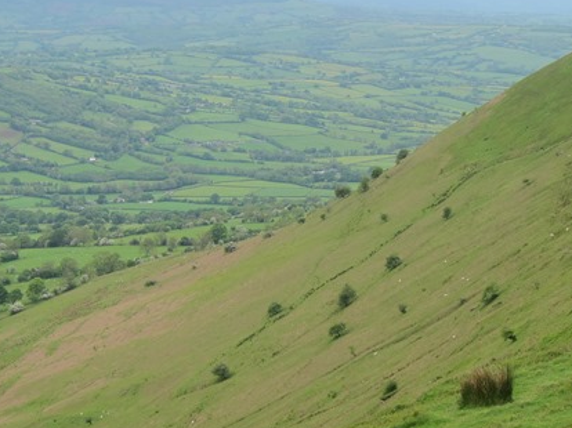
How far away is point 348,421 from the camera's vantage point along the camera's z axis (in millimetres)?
44934

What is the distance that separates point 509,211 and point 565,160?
8.51 metres

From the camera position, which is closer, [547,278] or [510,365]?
[510,365]

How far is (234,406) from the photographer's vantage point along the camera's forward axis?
2535 inches

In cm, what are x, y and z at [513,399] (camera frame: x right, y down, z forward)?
(813, 665, 3289)

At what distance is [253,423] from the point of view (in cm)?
5714

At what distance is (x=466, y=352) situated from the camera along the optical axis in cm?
4653

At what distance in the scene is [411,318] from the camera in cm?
6217

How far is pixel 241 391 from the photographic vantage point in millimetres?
67574

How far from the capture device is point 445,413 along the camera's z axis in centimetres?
3483

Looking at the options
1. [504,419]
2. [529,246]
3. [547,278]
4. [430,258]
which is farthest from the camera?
[430,258]

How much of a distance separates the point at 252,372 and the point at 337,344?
958cm

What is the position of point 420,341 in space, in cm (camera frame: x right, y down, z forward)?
(803, 763, 5498)

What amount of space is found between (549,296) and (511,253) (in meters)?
13.8

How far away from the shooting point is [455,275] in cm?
6553

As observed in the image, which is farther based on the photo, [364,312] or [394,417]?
[364,312]

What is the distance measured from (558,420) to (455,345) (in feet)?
66.8

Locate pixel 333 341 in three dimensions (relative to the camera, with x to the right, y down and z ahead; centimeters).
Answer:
(347, 930, 6716)

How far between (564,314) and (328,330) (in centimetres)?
3004

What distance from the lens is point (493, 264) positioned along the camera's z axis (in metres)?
61.8

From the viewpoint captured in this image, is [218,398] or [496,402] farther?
[218,398]

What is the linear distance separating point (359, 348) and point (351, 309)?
1215 cm

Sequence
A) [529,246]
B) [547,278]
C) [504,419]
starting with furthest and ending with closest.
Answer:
[529,246] > [547,278] > [504,419]
